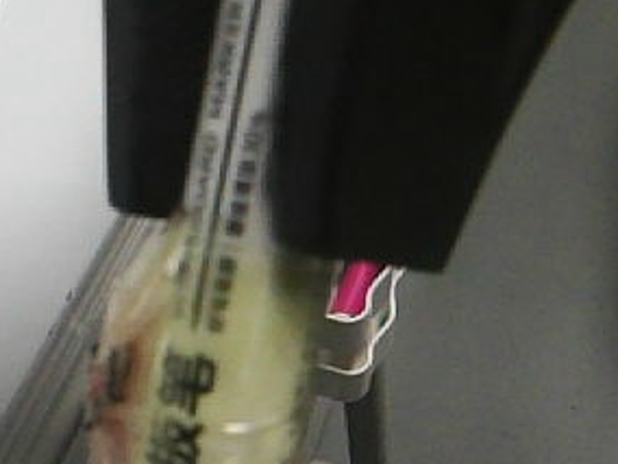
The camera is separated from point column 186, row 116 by 111 mm.
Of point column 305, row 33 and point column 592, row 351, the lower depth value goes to point column 305, row 33.
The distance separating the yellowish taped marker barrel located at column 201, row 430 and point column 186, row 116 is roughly 34 mm.
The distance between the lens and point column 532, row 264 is 1343 mm.
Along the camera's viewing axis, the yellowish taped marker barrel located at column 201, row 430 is 96 mm out.
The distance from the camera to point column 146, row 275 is 100 mm.
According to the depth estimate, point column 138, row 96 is 110 mm from the camera.
